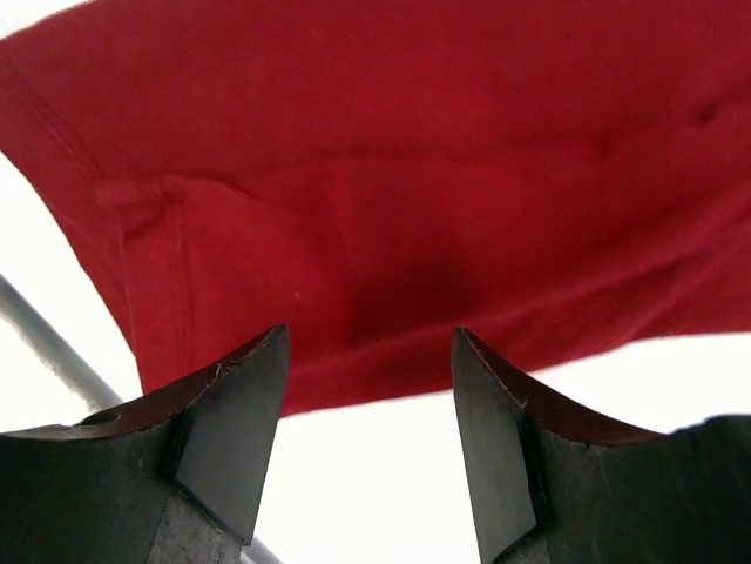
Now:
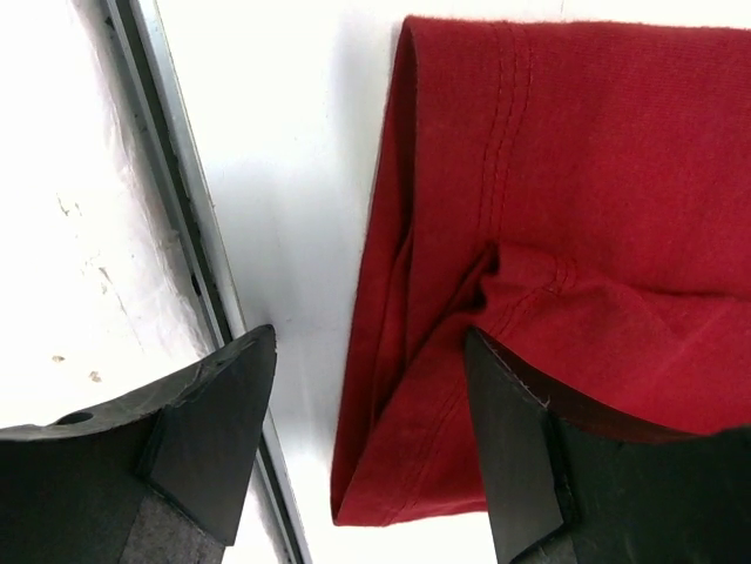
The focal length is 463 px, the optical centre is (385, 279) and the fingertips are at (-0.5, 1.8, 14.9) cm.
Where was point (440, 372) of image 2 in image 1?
[148, 282]
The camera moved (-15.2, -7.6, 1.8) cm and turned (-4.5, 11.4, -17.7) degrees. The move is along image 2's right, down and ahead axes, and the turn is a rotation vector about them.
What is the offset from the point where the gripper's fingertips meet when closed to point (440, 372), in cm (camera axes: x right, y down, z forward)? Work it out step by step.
Match in image 1: (148, 282)
Lens distortion: small
Corrected for the turn = (148, 282) rotated by (4.5, -11.4, 17.7) degrees = (34, 146)
Shift in x = 34 - 440 = -406 px
Pixels from centre = 34 - 385 = -351 px
Depth = (focal length * move right - pixels from centre * move ahead) / shift = (463 * (-15.2) - (-351) * 1.8) / (-406) = (-7037.6 - (-631.8)) / (-406) = -6405.8 / (-406) = 15.8 cm
Right of the camera = (x - centre x) * depth / focal length = (440 - 385) * 15.8 / 463 = 1.9 cm
Down from the camera = (y - centre y) * depth / focal length = (372 - 279) * 15.8 / 463 = 3.2 cm
Offset = (right, down, depth) - fingertips = (1.9, 3.2, 15.8) - (-0.5, 1.8, 14.9) = (2.4, 1.4, 0.9) cm
Between the fingers? maybe
